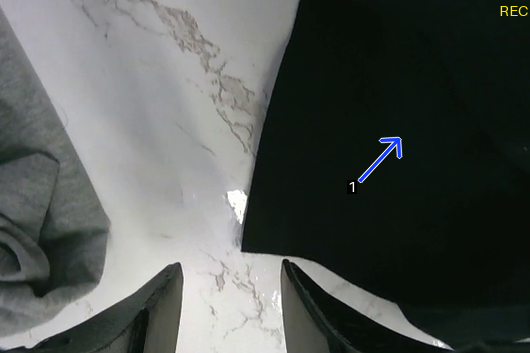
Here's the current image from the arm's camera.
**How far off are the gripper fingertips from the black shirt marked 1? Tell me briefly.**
Something like 9.4 cm.

